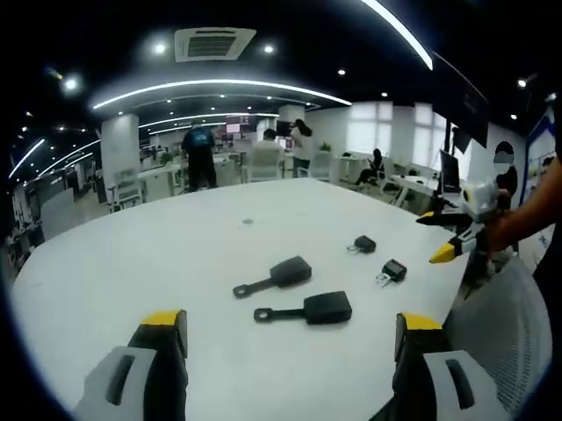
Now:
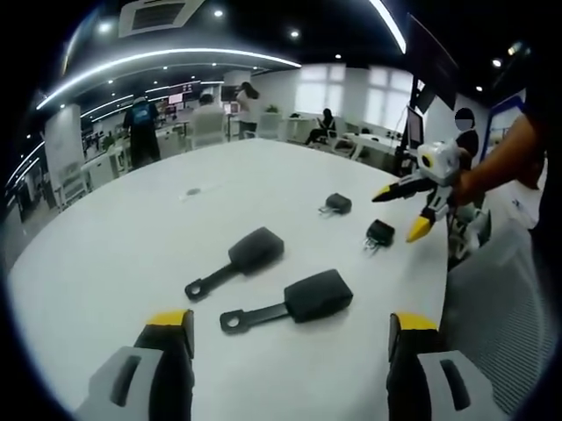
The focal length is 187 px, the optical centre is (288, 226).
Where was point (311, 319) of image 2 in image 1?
[320, 323]
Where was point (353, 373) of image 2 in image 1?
[340, 367]
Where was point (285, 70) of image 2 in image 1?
[337, 107]
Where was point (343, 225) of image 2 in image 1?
[365, 262]
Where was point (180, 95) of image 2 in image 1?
[237, 125]
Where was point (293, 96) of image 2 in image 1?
[345, 134]
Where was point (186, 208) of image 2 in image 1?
[241, 233]
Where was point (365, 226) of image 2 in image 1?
[382, 264]
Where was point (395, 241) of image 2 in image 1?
[407, 278]
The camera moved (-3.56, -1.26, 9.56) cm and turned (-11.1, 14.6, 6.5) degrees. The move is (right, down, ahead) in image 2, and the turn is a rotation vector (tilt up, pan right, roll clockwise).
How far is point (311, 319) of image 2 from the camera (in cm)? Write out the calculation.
In image 1: (320, 323)
Lens distortion: too large to triangulate
Estimated depth ≈ 20.3 cm
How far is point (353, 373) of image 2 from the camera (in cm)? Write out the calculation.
In image 1: (340, 367)
Lens distortion: too large to triangulate
Estimated depth ≈ 14.5 cm
